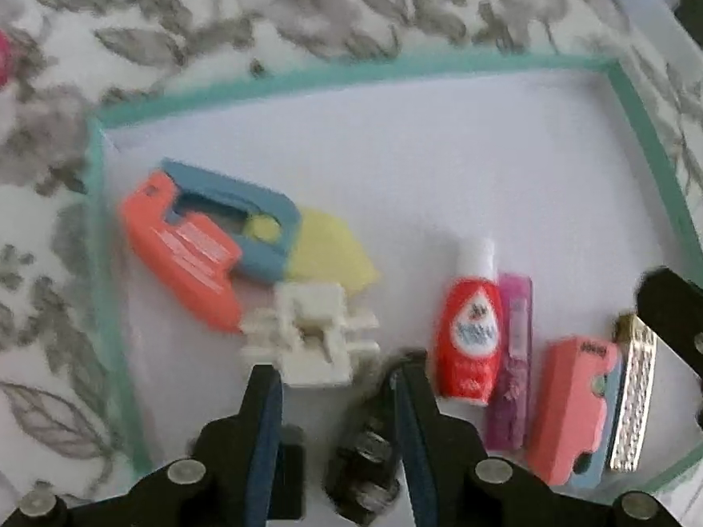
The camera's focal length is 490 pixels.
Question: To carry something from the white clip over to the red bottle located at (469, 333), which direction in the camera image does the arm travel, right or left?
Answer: right

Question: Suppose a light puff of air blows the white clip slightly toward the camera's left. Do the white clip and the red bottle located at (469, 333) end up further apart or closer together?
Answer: further apart

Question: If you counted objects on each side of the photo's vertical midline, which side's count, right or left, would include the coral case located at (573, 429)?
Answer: right

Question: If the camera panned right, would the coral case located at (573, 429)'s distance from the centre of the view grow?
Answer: no

